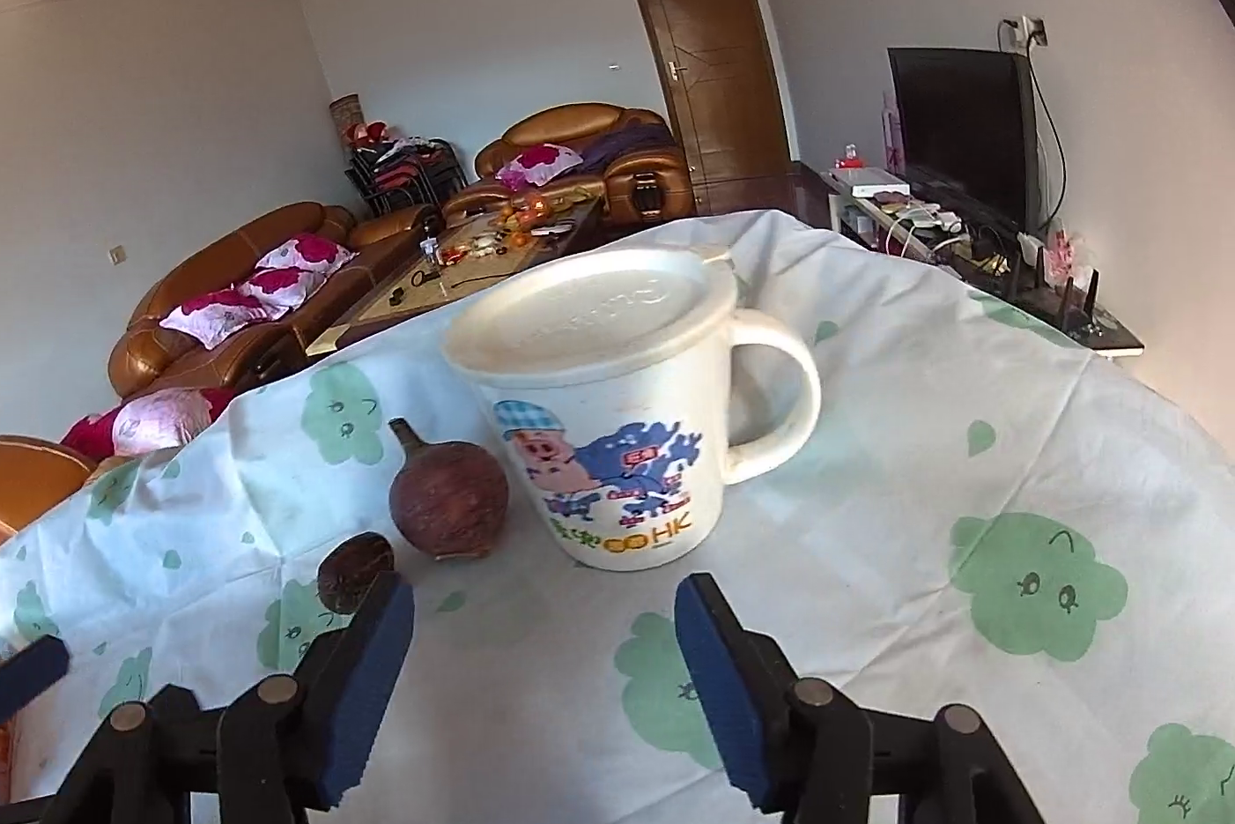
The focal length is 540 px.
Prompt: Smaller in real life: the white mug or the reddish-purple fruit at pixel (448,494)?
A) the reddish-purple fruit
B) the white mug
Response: A) the reddish-purple fruit

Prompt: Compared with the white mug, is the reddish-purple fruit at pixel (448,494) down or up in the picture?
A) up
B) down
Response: B) down

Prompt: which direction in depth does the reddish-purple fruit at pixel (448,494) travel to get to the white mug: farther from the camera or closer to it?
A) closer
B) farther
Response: A) closer

